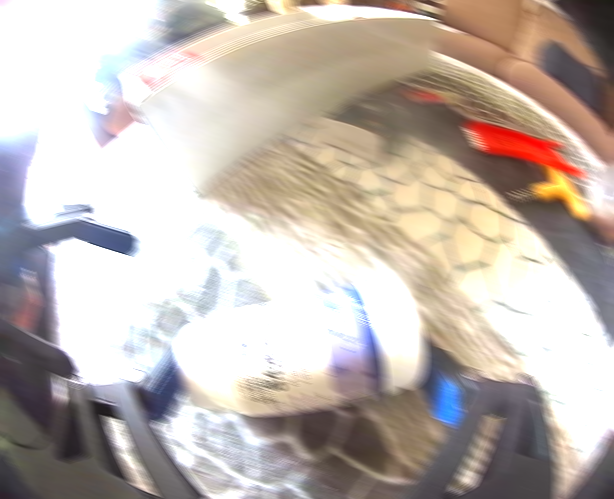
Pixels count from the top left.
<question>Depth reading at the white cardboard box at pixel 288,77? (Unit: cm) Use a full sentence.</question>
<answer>Measured from the camera, the white cardboard box at pixel 288,77 is 15.5 centimeters away.</answer>
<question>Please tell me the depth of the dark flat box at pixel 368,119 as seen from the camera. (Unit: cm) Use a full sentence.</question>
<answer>The image puts the dark flat box at pixel 368,119 at a depth of 15.3 centimeters.</answer>
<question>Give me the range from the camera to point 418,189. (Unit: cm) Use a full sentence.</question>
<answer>The distance between the lens and point 418,189 is 14.9 centimeters.</answer>
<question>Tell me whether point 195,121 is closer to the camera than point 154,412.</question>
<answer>No</answer>
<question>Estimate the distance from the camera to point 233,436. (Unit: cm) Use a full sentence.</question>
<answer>The camera is separated from point 233,436 by 9.6 centimeters.</answer>
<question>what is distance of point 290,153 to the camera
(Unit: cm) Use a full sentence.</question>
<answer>The z-distance from the camera to point 290,153 is 18.8 centimeters.</answer>
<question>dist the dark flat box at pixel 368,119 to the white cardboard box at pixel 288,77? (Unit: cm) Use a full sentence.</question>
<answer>The distance of the dark flat box at pixel 368,119 from the white cardboard box at pixel 288,77 is about 7.6 centimeters.</answer>
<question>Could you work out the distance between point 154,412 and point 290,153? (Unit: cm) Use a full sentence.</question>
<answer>Point 154,412 and point 290,153 are 19.7 centimeters apart.</answer>
